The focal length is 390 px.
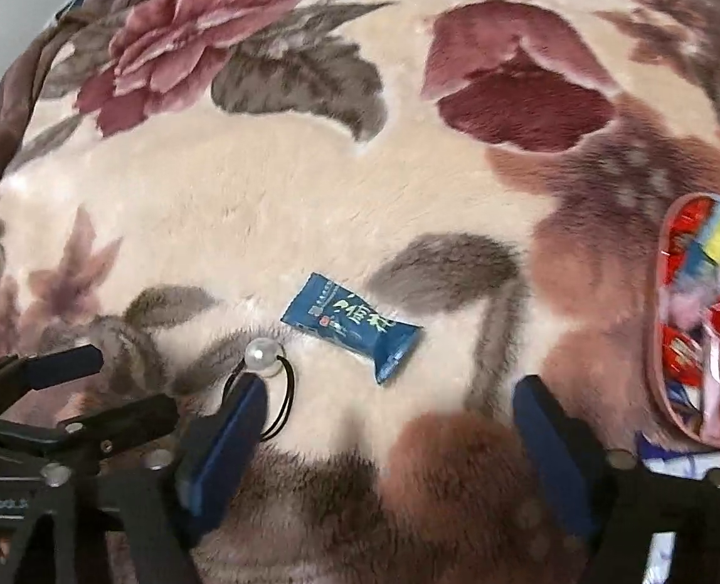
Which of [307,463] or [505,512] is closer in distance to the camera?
[505,512]

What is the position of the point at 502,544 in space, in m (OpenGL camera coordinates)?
(0.063, -0.117, -0.141)

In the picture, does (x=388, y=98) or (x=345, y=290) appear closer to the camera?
(x=345, y=290)

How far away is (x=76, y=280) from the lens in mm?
309

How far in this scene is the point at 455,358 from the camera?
0.19 m

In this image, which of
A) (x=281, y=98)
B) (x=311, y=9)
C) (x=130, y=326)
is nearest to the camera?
(x=130, y=326)

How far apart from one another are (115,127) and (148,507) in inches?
22.31

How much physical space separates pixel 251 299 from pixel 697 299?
0.864 ft

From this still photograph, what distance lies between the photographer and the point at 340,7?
0.37 m

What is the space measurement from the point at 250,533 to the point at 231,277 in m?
0.17

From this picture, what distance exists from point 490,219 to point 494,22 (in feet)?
0.84

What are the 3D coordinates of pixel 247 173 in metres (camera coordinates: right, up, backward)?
(-0.087, 0.090, -0.278)

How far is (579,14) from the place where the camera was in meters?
0.28

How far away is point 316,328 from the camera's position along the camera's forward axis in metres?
0.21

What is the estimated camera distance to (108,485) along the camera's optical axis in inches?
2.58

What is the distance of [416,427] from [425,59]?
0.30m

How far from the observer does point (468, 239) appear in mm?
203

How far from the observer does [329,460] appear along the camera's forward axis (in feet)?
0.60

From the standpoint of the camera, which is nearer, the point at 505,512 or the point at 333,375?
the point at 505,512

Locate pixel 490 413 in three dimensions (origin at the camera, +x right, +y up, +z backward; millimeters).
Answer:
(62, -58, -170)

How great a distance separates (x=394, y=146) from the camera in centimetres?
25.5

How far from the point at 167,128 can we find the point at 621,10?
550mm

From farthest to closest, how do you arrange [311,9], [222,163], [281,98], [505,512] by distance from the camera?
[311,9] > [281,98] > [222,163] > [505,512]
